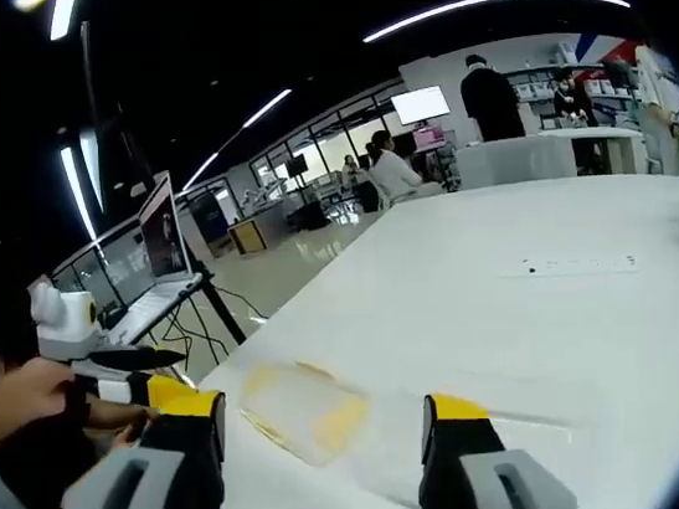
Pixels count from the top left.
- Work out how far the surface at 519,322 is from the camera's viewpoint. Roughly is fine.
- Close to 10 inches.
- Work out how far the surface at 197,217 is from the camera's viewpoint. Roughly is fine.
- Close to 184 inches.
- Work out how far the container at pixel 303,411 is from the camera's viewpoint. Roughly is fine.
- Close to 11 inches.
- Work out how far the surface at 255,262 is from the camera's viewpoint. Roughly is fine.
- Close to 157 inches.
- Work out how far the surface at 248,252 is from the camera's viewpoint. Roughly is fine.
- Close to 188 inches.
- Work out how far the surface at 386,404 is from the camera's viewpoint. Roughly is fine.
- Close to 10 inches.
